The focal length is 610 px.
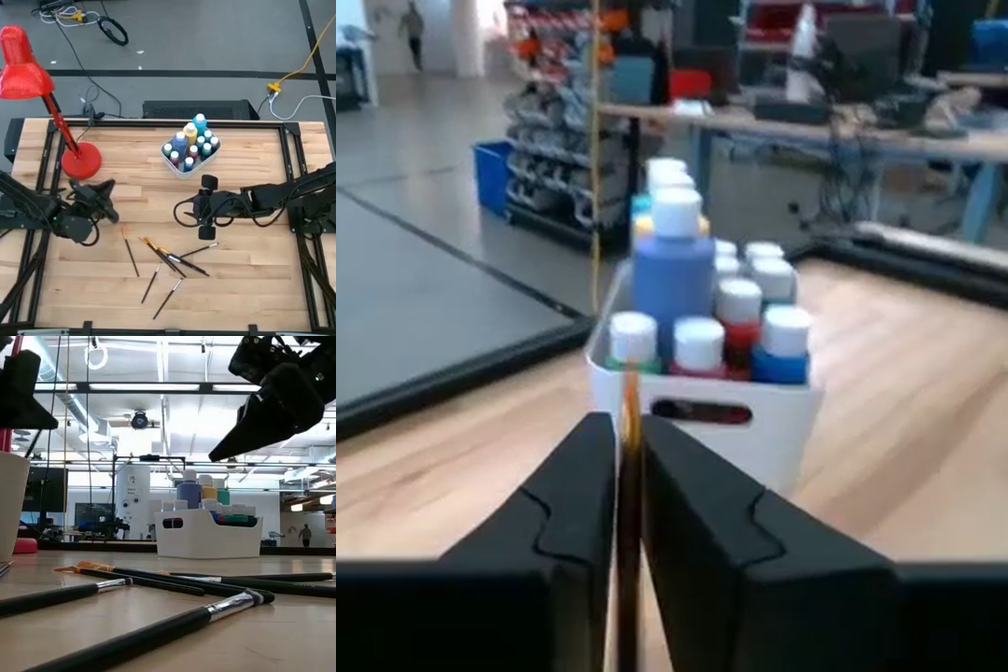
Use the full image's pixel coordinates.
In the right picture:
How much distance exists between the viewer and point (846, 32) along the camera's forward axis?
116.29 inches

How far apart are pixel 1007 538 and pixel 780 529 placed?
14.08 inches

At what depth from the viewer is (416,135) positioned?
5325 mm

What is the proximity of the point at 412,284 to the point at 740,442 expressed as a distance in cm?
277.6

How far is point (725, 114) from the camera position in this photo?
7.936 ft

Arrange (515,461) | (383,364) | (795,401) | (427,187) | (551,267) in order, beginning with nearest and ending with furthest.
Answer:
(795,401), (515,461), (383,364), (551,267), (427,187)

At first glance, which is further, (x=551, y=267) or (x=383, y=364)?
(x=551, y=267)

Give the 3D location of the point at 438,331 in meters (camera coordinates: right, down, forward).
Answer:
(-0.947, -0.019, 2.373)

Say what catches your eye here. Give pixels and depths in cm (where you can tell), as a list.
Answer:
- thin orange paintbrush [625, 490]
- paint bottles [689, 278]: 36.0 cm

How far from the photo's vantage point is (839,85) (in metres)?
2.710

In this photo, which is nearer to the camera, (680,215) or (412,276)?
(680,215)

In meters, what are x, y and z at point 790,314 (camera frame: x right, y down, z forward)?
(0.067, -0.013, 0.374)

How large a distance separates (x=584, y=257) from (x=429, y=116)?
3531mm

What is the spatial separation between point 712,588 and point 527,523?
0.070 feet

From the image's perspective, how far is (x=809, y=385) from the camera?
0.378 meters

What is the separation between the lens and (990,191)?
2142 mm

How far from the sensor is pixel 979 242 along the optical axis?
2234 mm

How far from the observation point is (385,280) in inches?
111.32
